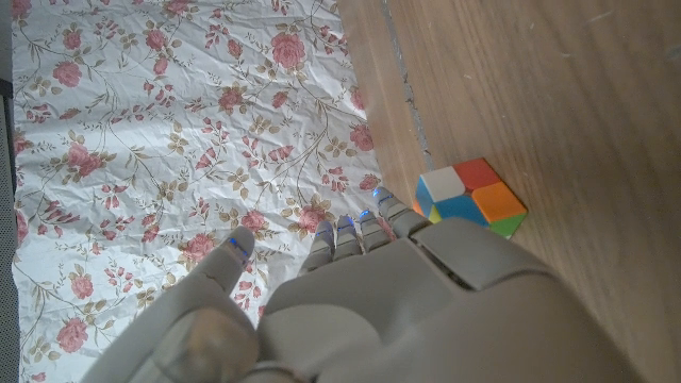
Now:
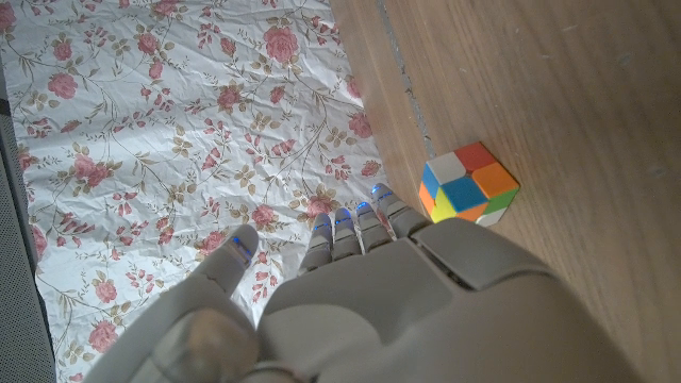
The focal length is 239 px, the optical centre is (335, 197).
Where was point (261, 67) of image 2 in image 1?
[265, 71]
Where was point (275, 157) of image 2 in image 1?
[271, 163]
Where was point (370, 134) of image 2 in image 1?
[371, 147]
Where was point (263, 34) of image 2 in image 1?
[271, 39]
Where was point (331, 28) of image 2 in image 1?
[339, 38]
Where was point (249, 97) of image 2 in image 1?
[251, 99]
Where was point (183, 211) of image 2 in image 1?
[171, 209]
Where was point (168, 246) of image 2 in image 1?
[151, 244]
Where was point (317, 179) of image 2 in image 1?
[313, 188]
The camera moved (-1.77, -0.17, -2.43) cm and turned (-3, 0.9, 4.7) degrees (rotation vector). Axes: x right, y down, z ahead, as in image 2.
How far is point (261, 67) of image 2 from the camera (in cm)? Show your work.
Match in image 1: (265, 71)
Lens distortion: small, but non-square pixels can throw off triangulation
Depth by eye ~ 57.6 cm
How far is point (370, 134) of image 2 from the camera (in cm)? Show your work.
Match in image 1: (371, 147)
Lens distortion: small
Without the rotation = (371, 147) rotated by (3, -0.9, -4.7) degrees = (363, 131)
Shift in x = 363 - 370 = -7 px, too small to triangulate
Depth by eye ~ 54.9 cm
